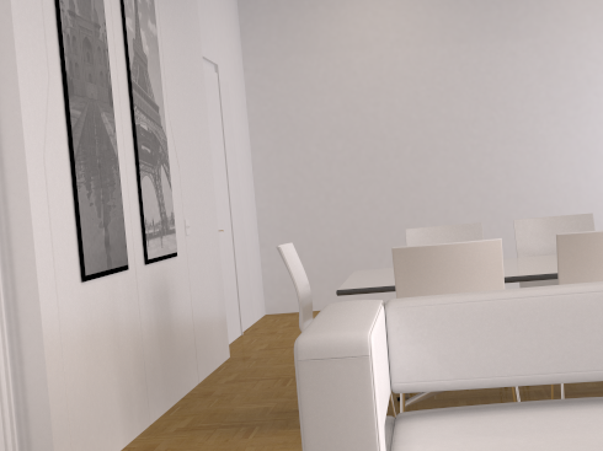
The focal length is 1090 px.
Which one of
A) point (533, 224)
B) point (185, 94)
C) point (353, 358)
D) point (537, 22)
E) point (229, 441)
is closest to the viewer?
point (353, 358)

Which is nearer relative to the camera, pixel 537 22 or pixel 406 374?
pixel 406 374

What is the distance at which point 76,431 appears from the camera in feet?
15.7

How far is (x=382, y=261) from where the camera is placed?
11198 millimetres

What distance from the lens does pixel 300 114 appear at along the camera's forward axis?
1124 cm

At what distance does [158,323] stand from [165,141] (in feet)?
3.96

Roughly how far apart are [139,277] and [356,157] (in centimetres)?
545

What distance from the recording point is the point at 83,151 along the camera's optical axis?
5.17m

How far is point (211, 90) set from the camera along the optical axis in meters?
9.33

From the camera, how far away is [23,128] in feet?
14.7

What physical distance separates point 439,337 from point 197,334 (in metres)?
4.41

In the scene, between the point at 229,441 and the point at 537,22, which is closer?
the point at 229,441

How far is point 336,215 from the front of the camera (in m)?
11.2

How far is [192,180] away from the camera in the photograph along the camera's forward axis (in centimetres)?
762

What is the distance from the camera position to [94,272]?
518 centimetres

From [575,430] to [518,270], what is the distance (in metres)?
2.67

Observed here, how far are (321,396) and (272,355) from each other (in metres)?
5.82

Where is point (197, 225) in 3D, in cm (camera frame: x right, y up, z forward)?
(-73, 0, 766)

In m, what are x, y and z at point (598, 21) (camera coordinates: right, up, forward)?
(2.93, 2.01, 10.87)

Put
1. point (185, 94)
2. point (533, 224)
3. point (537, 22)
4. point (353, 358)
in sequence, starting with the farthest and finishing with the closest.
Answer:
point (537, 22)
point (185, 94)
point (533, 224)
point (353, 358)

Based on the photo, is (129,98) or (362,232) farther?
(362,232)

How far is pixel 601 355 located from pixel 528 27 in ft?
27.5

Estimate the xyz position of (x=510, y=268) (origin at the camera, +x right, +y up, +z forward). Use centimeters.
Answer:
(106, -22, 560)
